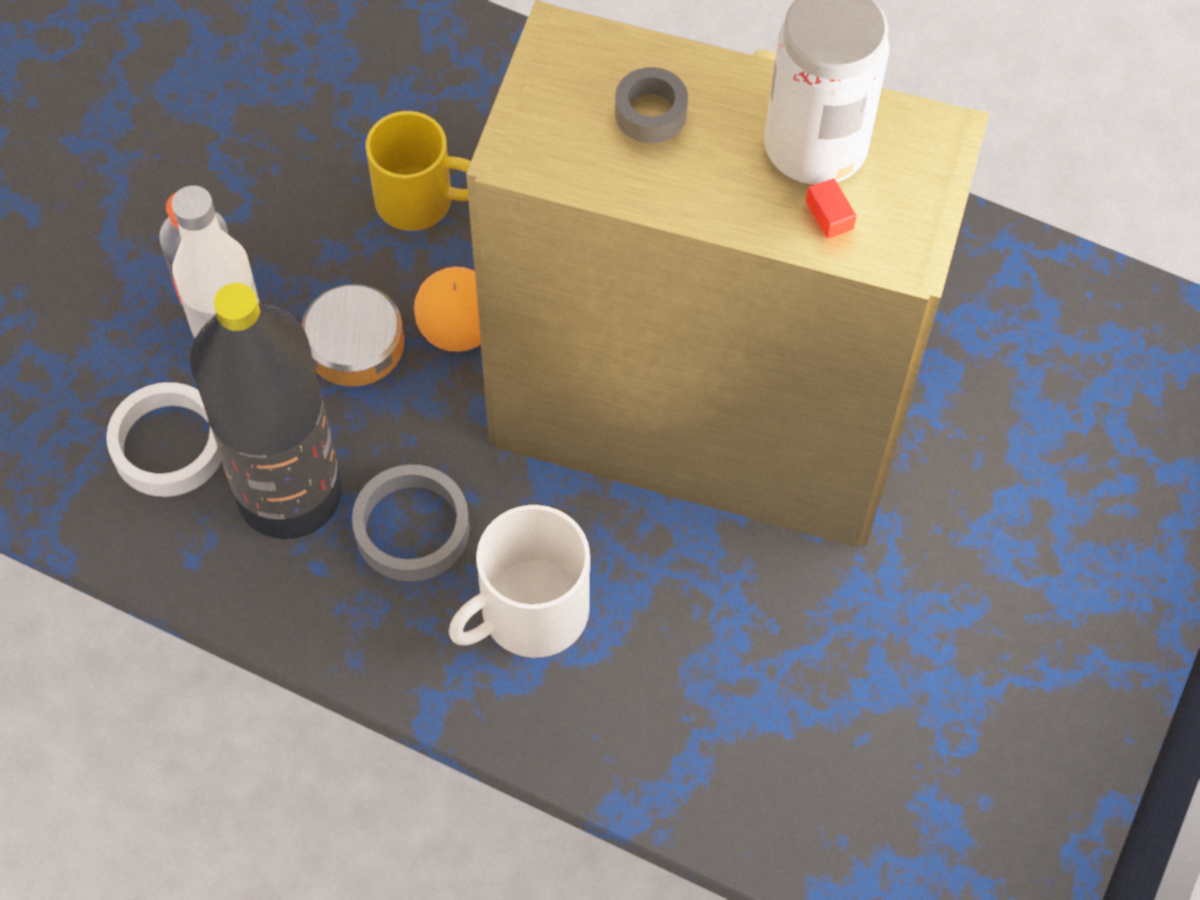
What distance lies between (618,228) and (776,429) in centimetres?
25.7

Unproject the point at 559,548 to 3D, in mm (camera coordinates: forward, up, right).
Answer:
(1714, -79, -32)

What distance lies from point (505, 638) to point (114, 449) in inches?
14.38

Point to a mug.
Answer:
(408, 155)

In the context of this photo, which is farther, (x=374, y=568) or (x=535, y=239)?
(x=374, y=568)

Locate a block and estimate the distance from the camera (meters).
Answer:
[831,208], 1.408 meters

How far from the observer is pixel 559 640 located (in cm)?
169.4

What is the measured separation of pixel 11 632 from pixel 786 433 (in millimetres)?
1298

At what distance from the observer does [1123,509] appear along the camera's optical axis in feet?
5.830

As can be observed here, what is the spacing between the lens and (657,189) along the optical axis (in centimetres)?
143.6

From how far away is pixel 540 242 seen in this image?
1.482m

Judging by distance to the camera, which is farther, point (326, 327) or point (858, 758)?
point (326, 327)

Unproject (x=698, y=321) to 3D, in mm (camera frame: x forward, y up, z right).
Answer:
(1513, 91, 70)

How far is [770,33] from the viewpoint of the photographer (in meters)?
2.981

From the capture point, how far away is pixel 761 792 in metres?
1.666

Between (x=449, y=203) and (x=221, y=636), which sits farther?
(x=449, y=203)

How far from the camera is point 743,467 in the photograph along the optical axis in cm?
169.3

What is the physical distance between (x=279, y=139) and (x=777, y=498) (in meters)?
0.577

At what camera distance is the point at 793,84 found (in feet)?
4.427
